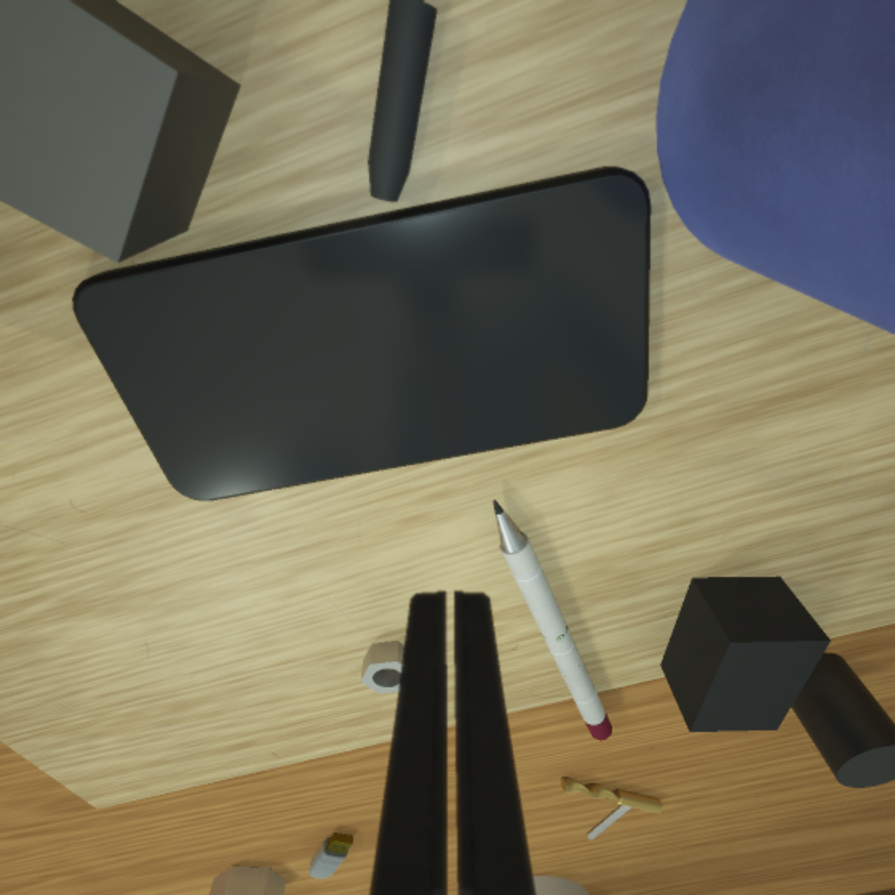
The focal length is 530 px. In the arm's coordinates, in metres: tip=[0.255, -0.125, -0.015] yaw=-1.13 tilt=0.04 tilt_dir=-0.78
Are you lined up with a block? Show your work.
Block: at (104, 123)
Spot straight below the gripper: (437, 390)
Gap right in the image ≈ -0.057 m
Gap up in the image ≈ 0.066 m
Image right, in the arm's axes = (cos(yaw), sin(yaw)) = (cos(-1.13), sin(-1.13)) = (0.427, -0.904)
Image up, in the arm's axes = (-sin(yaw), cos(yaw)) = (0.904, 0.427)
Move = gap right × image right + gap up × image up = -0.057 × (0.427, -0.904) + 0.066 × (0.904, 0.427) = (0.035, 0.080) m
Target = tip + move = (0.255, -0.125) + (0.035, 0.080) = (0.290, -0.045) m
Length of the move = √(0.035² + 0.080²) = 0.087 m
Lined up (within 0.02 m)? 0.087 ≥ 0.02, so no
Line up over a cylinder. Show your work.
Cylinder: at (847, 724)
Spot straight below the gripper: (437, 390)
Gap right in the image ≈ 0.162 m
Gap up in the image ≈ -0.143 m
Image right, in the arm's axes = (cos(yaw), sin(yaw)) = (cos(-1.13), sin(-1.13)) = (0.427, -0.904)
Image up, in the arm's axes = (-sin(yaw), cos(yaw)) = (0.904, 0.427)
Move = gap right × image right + gap up × image up = 0.162 × (0.427, -0.904) + (-0.143) × (0.904, 0.427) = (-0.060, -0.208) m
Target = tip + move = (0.255, -0.125) + (-0.060, -0.208) = (0.195, -0.333) m
Length of the move = √((-0.060)² + (-0.208)²) = 0.216 m
Lined up before moving (within 0.02 m)? 0.216 ≥ 0.02, so no
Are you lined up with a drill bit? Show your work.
Drill bit: at (617, 795)
Spot straight below the gripper: (437, 390)
Gap right in the image ≈ 0.094 m
Gap up in the image ≈ -0.249 m
Image right, in the arm's axes = (cos(yaw), sin(yaw)) = (cos(-1.13), sin(-1.13)) = (0.427, -0.904)
Image up, in the arm's axes = (-sin(yaw), cos(yaw)) = (0.904, 0.427)
Move = gap right × image right + gap up × image up = 0.094 × (0.427, -0.904) + (-0.249) × (0.904, 0.427) = (-0.185, -0.191) m
Target = tip + move = (0.255, -0.125) + (-0.185, -0.191) = (0.070, -0.316) m
Length of the move = √((-0.185)² + (-0.191)²) = 0.266 m
Lined up (within 0.02 m)? 0.266 ≥ 0.02, so no
